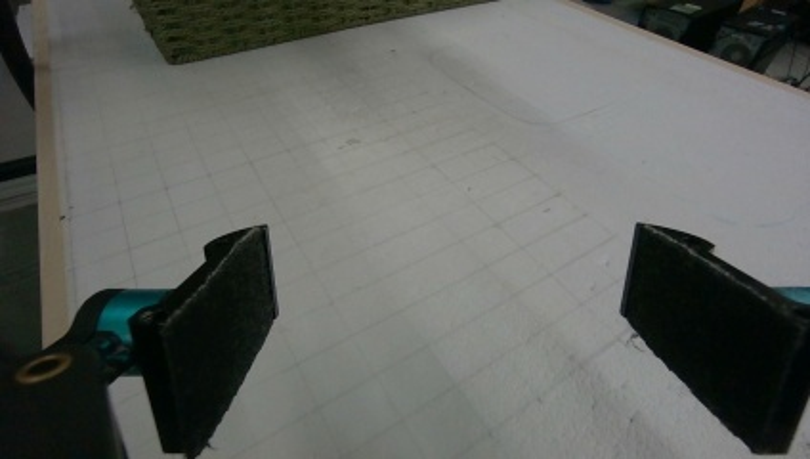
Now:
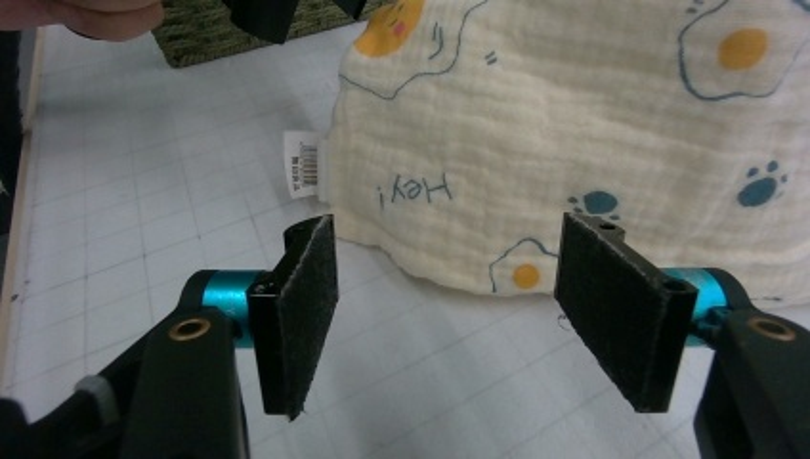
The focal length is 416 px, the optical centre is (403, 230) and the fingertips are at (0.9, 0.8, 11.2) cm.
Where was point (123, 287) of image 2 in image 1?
[152, 208]
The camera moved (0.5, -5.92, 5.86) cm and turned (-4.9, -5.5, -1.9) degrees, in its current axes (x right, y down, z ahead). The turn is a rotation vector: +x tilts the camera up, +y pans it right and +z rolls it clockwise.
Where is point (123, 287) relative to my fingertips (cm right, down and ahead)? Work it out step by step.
In image 1: (152, 208)
Lens distortion: small
Without the rotation = (152, 208) rotated by (4.9, 5.5, 1.9) degrees = (203, 167)
Shift in y = 167 - 287 = -120 px
Pixels from centre = 167 - 230 = -63 px
Depth = (focal length * move down - pixels from centre * move ahead) / shift = (416 * (-5.92) - (-63) * 5.86) / (-120) = (-2462.72 - (-369.18)) / (-120) = -2093.54 / (-120) = 17.4 cm
Right of the camera ≈ -11.9 cm
Down from the camera ≈ 2.4 cm
From the fingertips = (right, down, depth) - fingertips = (-11.9, 2.4, 17.4) - (0.9, 0.8, 11.2) = (-12.8, 1.6, 6.2) cm
If I closed now, would that point be between the fingertips? no
